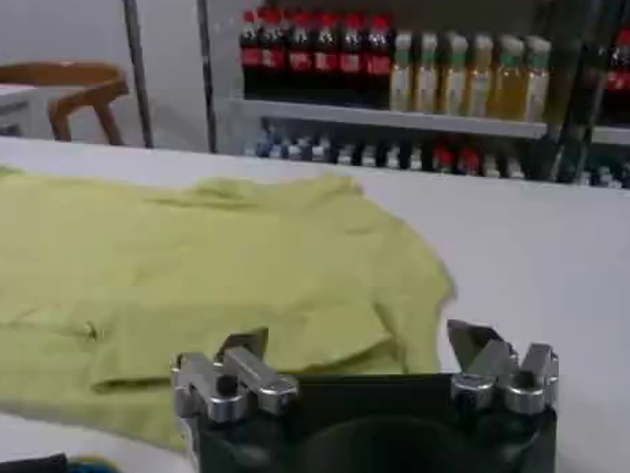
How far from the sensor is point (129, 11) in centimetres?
188.6

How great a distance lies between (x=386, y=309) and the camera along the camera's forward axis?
314 millimetres

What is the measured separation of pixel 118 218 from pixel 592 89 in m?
1.078

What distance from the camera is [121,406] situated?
0.235 metres

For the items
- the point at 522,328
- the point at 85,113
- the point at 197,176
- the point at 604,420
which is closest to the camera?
the point at 604,420

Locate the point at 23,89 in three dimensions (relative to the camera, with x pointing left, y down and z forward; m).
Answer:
(0.653, -0.329, 1.069)

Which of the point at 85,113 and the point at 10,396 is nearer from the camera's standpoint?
the point at 10,396

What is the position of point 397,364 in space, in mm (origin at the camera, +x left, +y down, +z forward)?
(-49, 76, 265)

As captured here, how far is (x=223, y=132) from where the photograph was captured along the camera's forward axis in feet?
4.450

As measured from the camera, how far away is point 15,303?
31.9cm

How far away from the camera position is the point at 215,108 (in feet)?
4.152

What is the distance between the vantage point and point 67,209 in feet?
1.522

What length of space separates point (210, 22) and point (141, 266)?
1.016 m

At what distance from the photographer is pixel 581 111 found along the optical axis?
105.6 cm

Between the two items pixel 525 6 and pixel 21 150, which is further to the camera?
pixel 525 6

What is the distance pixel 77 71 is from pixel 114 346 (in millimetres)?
1788

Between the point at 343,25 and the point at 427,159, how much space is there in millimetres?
451

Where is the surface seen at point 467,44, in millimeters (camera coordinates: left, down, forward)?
(-400, -500, 1157)

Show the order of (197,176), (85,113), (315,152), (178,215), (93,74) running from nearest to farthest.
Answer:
(178,215) → (197,176) → (315,152) → (93,74) → (85,113)

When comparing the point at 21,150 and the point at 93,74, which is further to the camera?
the point at 93,74

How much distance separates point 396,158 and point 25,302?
3.803 feet

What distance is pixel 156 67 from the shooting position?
196.8cm

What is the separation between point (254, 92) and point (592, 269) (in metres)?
1.161
